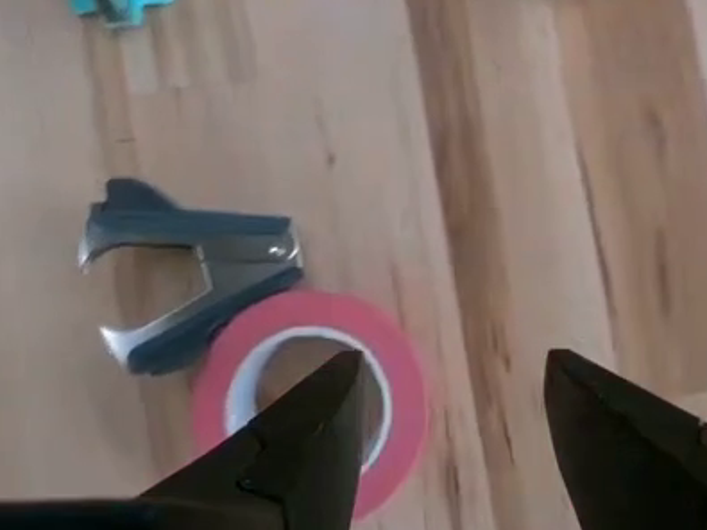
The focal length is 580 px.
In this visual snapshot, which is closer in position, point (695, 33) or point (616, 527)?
point (616, 527)

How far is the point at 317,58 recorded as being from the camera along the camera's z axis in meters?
0.180

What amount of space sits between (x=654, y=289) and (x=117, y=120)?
17.1cm

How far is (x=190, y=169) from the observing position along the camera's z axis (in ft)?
0.593

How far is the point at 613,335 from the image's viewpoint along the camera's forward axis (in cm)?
16.7

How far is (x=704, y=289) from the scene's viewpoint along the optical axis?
166 mm

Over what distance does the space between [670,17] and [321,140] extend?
11.6 centimetres

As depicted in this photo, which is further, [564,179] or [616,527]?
[564,179]

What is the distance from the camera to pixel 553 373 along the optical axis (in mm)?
97

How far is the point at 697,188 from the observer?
168mm

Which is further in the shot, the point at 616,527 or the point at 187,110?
the point at 187,110

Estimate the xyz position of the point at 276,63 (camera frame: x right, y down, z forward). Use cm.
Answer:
(-2.3, -6.2, 18.1)

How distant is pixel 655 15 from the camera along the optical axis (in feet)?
0.569

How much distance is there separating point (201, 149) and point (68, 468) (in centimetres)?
10.2

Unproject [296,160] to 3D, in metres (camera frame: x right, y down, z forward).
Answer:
(-0.017, -0.032, 0.178)

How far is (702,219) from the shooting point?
0.168 m

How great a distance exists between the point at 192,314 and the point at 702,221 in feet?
0.497

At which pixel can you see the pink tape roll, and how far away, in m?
(408,393), 0.149 m
